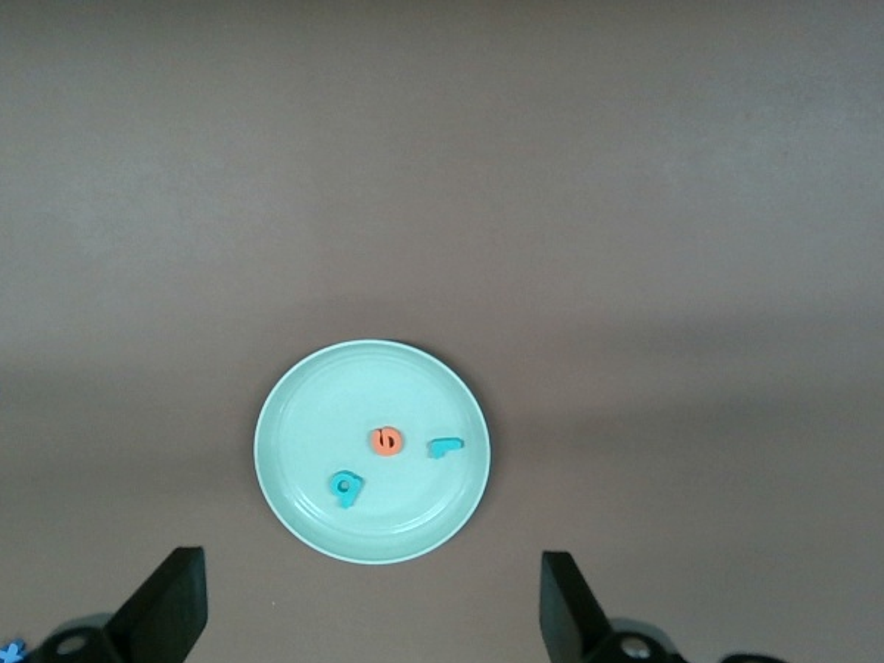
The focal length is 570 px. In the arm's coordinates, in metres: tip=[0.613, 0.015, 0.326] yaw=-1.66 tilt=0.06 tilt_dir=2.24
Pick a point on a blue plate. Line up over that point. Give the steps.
Blue plate: at (364, 501)
Going straight down, the gripper lands at: (416, 367)
Offset right in the picture ≈ -0.048 m
Offset up in the picture ≈ -0.123 m
Picture right, in the arm's axes = (cos(yaw), sin(yaw)) = (cos(-1.66), sin(-1.66)) = (-0.089, -0.996)
Picture up, in the arm's axes = (-sin(yaw), cos(yaw)) = (0.996, -0.089)
Move = offset right × picture right + offset up × picture up = -0.048 × (-0.089, -0.996) + (-0.123) × (0.996, -0.089) = (-0.118, 0.059) m
New position = tip + move = (0.613, 0.015) + (-0.118, 0.059) = (0.495, 0.074) m
Length of the move = √((-0.118)² + 0.059²) = 0.132 m
Lined up before the move (within 0.02 m)? 0.132 ≥ 0.02, so no
